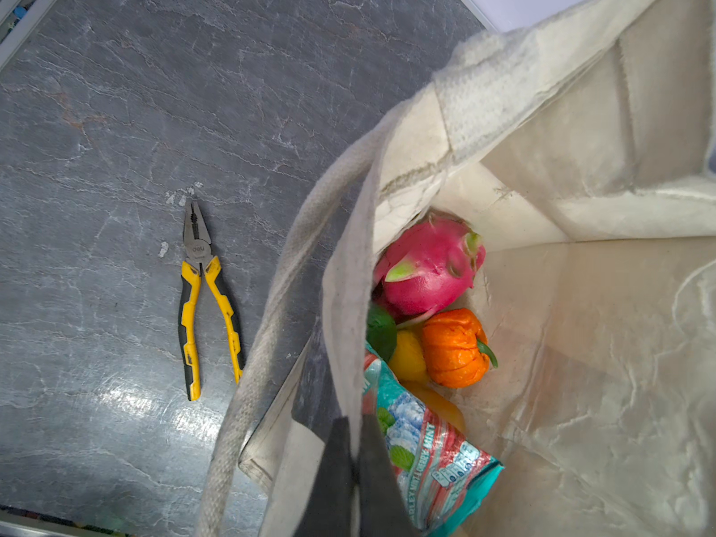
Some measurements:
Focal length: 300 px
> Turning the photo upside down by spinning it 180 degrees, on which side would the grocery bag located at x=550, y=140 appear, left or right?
Left
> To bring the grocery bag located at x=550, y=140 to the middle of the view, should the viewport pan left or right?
Right
